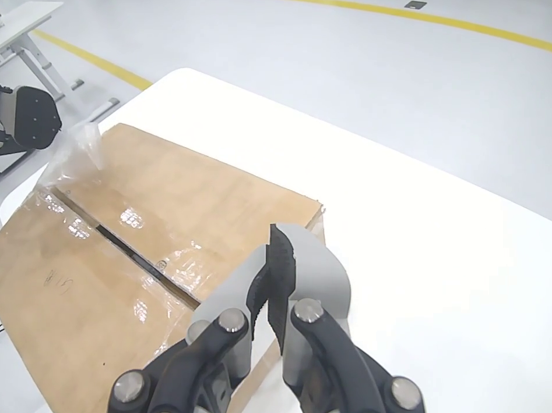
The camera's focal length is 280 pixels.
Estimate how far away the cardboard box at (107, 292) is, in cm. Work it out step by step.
Real span ≈ 23.8 cm
Edges: (32, 377), (222, 163)
Apparent span = √((222 - 32)² + (377 - 163)²) = 286 px
Depth = focal length × real span / apparent span = 280 × 23.8 / 286 = 23.3 cm
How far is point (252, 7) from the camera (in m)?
2.291
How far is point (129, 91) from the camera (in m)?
2.018
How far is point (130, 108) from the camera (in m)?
0.706
